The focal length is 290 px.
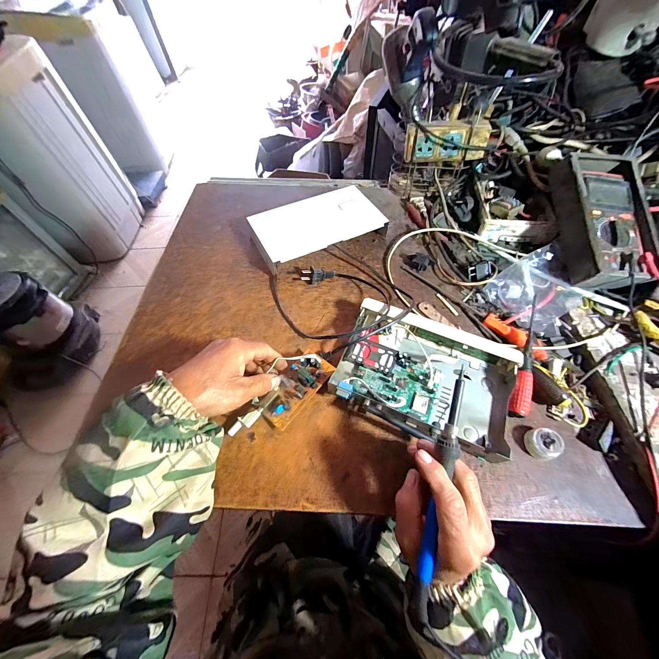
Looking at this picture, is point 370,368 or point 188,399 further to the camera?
point 370,368

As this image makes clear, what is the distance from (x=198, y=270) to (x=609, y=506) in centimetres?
64.0

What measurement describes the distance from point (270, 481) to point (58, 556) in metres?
0.179

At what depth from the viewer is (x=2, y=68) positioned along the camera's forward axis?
1.171 m

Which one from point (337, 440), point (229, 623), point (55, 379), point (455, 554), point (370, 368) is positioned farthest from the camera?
point (55, 379)

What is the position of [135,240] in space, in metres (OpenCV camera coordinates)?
(-1.157, -0.533, 1.733)

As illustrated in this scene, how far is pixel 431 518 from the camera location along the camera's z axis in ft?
0.842

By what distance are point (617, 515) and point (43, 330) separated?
168.1 centimetres

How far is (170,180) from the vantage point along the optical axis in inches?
85.07

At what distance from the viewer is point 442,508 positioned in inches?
9.42

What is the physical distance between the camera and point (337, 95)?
1941mm

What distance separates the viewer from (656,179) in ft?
1.676

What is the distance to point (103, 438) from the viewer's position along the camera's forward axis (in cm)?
25.8

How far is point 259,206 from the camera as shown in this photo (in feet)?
1.942

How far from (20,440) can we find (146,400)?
55.97 inches

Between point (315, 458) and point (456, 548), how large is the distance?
0.163 metres

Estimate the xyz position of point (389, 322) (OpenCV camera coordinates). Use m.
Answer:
(0.085, -0.010, 0.412)

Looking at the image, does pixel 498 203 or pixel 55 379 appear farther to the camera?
pixel 55 379

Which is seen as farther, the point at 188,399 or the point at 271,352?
the point at 271,352

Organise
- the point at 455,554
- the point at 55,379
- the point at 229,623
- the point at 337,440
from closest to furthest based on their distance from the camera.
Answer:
the point at 455,554 < the point at 337,440 < the point at 229,623 < the point at 55,379

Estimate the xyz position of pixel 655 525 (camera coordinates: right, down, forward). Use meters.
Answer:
(0.347, 0.208, 0.309)

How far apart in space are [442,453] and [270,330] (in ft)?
0.918

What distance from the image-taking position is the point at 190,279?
1.590 ft
